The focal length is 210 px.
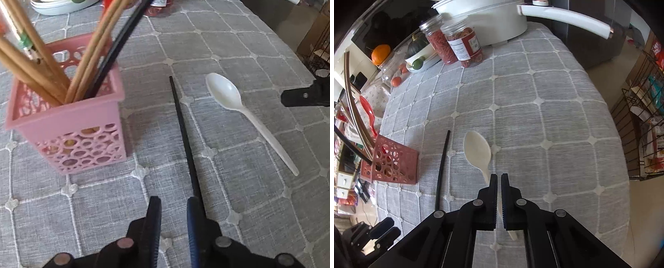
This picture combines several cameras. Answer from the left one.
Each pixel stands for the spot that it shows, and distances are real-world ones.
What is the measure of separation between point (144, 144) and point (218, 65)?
16.2cm

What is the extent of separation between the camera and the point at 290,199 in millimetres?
186

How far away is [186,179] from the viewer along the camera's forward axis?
7.53 inches

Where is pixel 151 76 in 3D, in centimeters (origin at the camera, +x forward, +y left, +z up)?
(25.5, 1.7, 7.4)

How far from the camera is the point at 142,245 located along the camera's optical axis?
0.250ft

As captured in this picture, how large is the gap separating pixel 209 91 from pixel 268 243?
0.187 m

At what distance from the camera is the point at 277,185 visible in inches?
7.63

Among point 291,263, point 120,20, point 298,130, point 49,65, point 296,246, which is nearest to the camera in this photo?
point 291,263

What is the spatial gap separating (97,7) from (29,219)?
37.9 centimetres

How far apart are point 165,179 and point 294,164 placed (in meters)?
0.155

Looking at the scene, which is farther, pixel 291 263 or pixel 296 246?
pixel 296 246

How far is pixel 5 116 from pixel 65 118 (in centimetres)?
17.3

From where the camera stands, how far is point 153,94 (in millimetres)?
240

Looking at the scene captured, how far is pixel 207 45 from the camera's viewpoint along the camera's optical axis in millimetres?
299

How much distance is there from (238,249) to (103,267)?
0.052 metres

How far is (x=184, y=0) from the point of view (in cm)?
37.0

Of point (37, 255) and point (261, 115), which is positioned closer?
point (37, 255)

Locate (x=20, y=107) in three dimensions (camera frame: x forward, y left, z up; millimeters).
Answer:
(111, 95, 19)

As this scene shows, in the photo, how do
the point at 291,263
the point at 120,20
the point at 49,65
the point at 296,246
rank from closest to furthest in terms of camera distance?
the point at 291,263 → the point at 49,65 → the point at 296,246 → the point at 120,20

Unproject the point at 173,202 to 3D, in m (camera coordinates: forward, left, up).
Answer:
(0.179, -0.008, -0.062)

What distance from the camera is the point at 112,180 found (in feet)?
0.608

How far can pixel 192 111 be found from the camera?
0.232m

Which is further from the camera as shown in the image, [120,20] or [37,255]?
[120,20]
